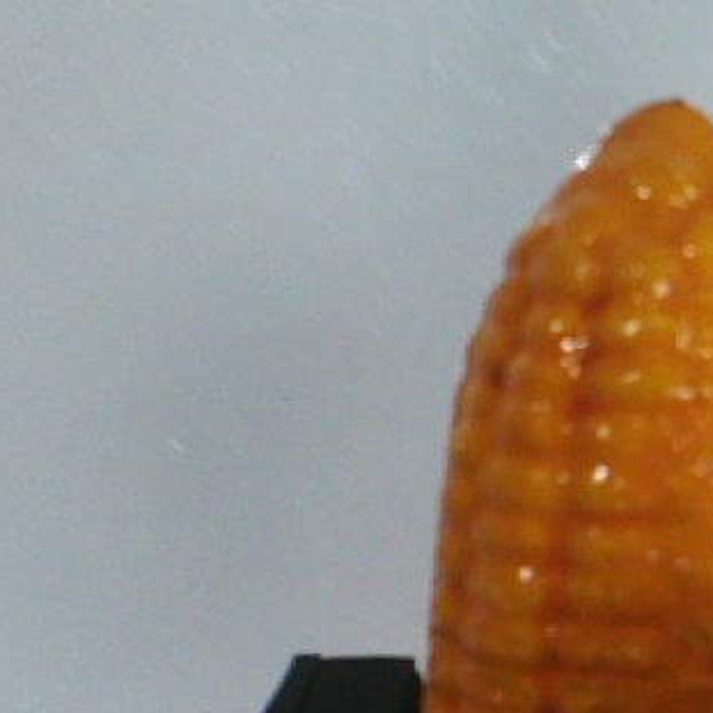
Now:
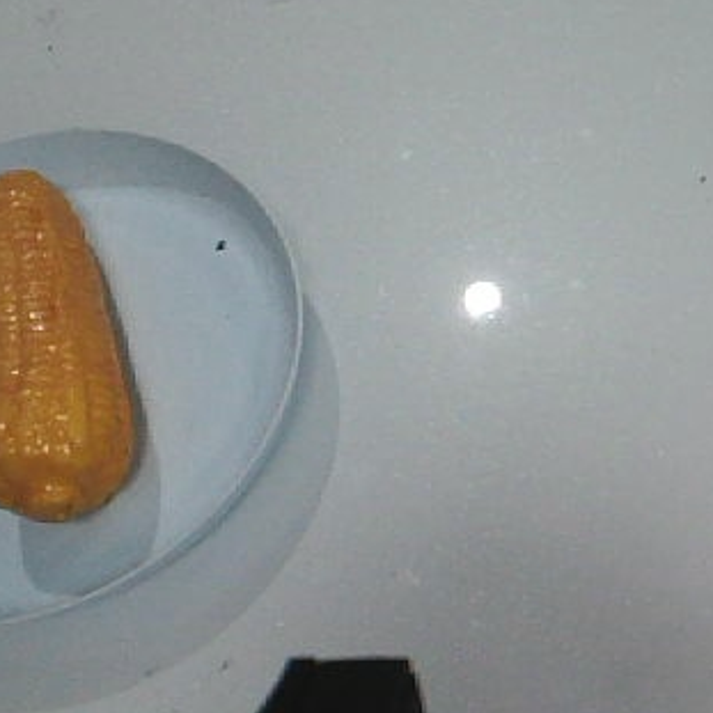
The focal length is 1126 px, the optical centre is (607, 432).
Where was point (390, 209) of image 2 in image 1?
[24, 545]
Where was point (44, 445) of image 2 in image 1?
out of view
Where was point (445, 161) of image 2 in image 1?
[118, 437]
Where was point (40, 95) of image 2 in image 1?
out of view
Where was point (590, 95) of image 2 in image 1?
[382, 285]
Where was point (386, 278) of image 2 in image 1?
[28, 694]
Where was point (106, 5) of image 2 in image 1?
out of view
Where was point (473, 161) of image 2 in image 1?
[169, 437]
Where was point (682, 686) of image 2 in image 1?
out of view
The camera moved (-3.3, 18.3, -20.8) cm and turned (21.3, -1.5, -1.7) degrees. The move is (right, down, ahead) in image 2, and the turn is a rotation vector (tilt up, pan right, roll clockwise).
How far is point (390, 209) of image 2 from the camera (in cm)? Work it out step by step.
Match in image 1: (24, 545)
Lens distortion: small
With the camera's turn undone = (24, 545) rotated by (-21.3, 1.5, 1.7) degrees = (-12, 981)
Disparity in y = 981 − 209 = 772 px
Pixels from centre = 981 − 432 = 549 px
Depth = (focal length × move down − pixels from centre × move ahead) / disparity = (1126 × 18.3 − 549 × (-20.8)) / 772 = (20605.8 − (-11419.2)) / 772 = 32025 / 772 = 41.5 cm
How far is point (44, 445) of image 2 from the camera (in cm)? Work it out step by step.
Match in image 1: out of view, so can't triangulate
Estimated depth ≈ 33.7 cm
